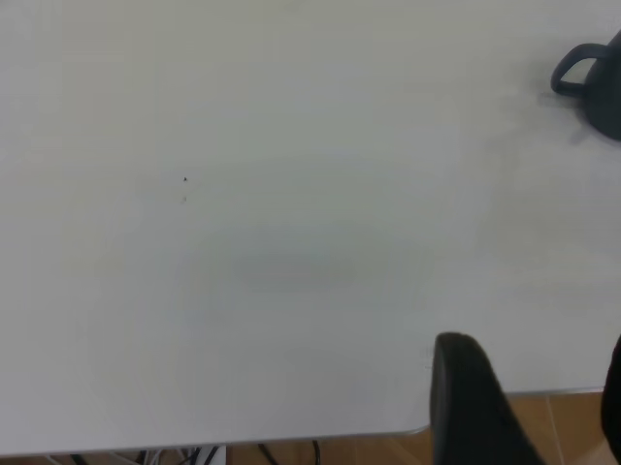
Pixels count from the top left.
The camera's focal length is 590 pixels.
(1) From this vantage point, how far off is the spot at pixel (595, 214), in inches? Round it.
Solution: 21 inches
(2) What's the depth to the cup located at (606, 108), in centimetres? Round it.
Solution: 54 centimetres
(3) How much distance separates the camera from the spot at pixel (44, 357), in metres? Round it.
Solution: 0.48 metres
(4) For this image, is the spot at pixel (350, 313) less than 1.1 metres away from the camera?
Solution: yes
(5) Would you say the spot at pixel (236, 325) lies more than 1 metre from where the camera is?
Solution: no
